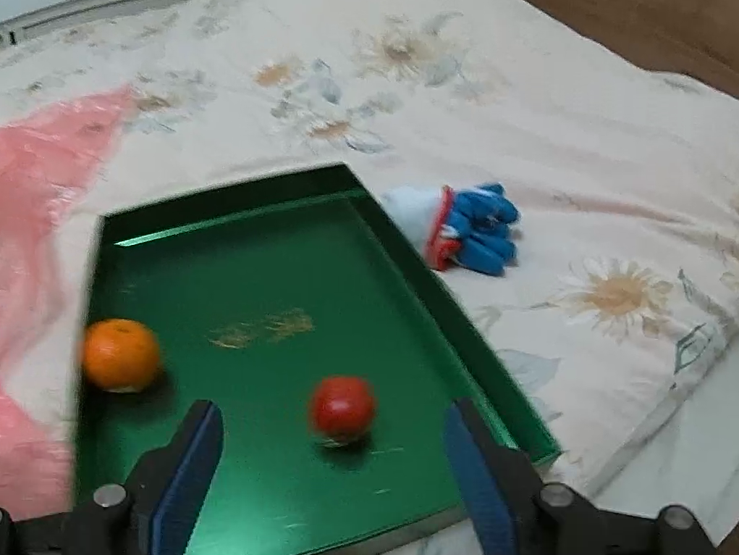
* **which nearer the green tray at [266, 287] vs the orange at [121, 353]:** orange
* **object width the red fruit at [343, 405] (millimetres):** 30
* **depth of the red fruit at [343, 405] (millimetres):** 200
